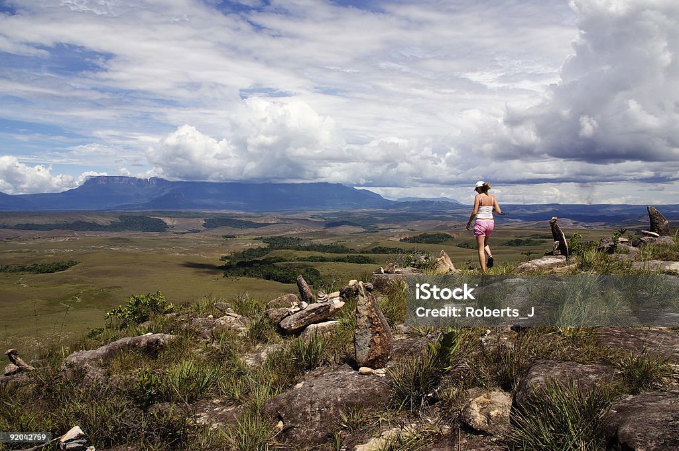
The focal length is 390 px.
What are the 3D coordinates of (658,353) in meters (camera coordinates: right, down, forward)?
(4.74, 1.91, 5.75)

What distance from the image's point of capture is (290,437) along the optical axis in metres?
6.29

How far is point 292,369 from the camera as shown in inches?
320

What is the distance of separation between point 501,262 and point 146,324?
1272cm

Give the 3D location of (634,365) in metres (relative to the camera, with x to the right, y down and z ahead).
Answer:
(4.13, 1.96, 5.41)

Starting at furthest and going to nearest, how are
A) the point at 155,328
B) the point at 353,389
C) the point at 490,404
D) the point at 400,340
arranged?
1. the point at 155,328
2. the point at 400,340
3. the point at 353,389
4. the point at 490,404

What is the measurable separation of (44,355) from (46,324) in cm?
4606

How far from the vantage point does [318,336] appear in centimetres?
927

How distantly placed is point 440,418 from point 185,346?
7.33 meters

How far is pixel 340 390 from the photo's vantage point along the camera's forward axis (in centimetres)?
672

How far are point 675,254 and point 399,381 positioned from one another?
11.8m

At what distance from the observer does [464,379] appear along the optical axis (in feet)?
20.9

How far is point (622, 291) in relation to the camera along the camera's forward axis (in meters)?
8.63

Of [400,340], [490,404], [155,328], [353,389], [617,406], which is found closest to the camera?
[617,406]

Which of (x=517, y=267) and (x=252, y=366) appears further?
(x=517, y=267)

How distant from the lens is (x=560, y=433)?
4.71m

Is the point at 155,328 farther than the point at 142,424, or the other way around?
the point at 155,328

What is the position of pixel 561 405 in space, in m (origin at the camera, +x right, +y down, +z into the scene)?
(2.82, 2.28, 4.90)

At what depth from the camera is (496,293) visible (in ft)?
28.7

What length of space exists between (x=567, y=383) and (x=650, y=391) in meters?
0.99

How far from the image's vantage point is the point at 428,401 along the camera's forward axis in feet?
20.5

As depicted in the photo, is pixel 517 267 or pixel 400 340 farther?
pixel 517 267

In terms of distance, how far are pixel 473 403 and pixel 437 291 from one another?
13.2 feet
